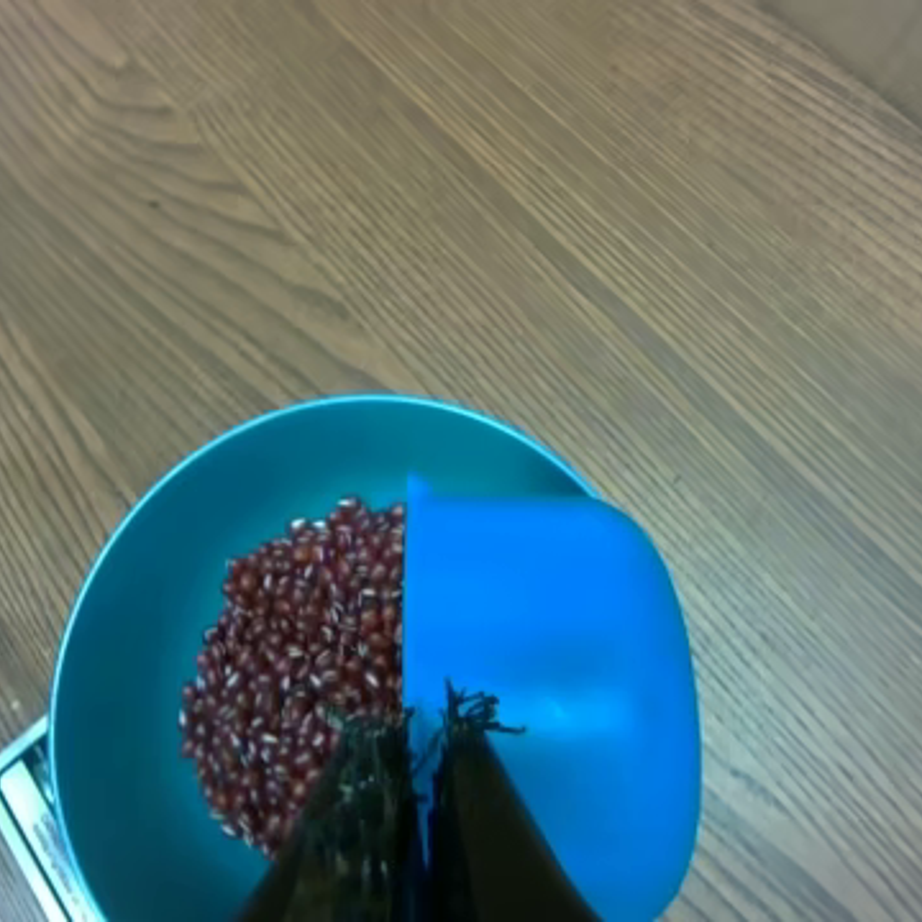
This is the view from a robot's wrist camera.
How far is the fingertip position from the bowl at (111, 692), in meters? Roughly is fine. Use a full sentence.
The gap between the jaw tips and the bowl at (111, 692) is about 0.18 meters.
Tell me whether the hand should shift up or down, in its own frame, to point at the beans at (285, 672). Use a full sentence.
For pointing at the beans at (285, 672), the required vertical shift in gripper coordinates is down.
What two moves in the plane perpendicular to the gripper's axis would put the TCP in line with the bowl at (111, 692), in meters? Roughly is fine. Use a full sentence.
The sideways and vertical offset from the gripper's axis to the bowl at (111, 692) is 0.10 meters to the left and 0.09 meters down.
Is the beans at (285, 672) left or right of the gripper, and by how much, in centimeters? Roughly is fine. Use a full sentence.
The side offset from the fingertips to the beans at (285, 672) works out to 5 centimeters to the left.
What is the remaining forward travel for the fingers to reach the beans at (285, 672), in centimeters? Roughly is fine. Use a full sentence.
For the fingertips to be even with the beans at (285, 672), the arm must advance 14 centimeters.
